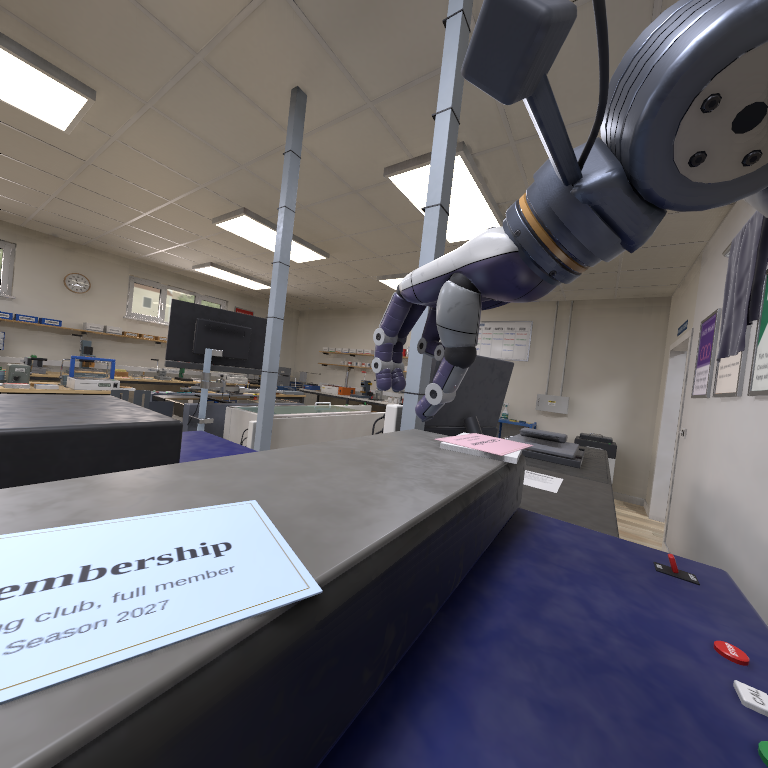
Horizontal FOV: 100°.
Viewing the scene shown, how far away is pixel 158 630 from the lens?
0.153 m

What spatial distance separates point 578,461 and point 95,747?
87.96 inches

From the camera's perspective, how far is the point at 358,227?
10.784 feet

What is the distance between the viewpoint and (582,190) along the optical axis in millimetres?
149

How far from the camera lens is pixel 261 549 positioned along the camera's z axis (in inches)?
9.04

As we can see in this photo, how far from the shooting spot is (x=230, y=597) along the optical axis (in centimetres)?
18.0

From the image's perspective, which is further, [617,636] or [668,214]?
[668,214]

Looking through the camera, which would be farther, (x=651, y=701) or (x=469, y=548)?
(x=469, y=548)

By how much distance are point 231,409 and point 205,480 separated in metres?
1.991

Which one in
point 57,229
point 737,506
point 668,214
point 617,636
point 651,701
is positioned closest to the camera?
point 651,701

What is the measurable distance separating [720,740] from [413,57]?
7.252ft

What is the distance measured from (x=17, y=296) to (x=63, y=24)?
4.584 m

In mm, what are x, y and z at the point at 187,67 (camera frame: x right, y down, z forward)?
(-1033, -1664, 1677)

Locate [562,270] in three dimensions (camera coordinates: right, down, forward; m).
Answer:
(0.100, -0.063, 0.178)

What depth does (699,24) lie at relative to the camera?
0.367 ft

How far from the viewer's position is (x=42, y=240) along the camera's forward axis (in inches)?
178.84

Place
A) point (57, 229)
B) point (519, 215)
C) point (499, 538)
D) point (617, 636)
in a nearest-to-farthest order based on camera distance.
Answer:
point (519, 215) → point (617, 636) → point (499, 538) → point (57, 229)

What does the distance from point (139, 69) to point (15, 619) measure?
265.9 centimetres

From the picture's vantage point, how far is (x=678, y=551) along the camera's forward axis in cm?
257.0

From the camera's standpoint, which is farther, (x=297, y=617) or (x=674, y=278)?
(x=674, y=278)

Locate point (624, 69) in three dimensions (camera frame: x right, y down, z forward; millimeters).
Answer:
(112, -147, 149)

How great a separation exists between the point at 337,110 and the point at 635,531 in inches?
182.09

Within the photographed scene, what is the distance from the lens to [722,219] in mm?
2468
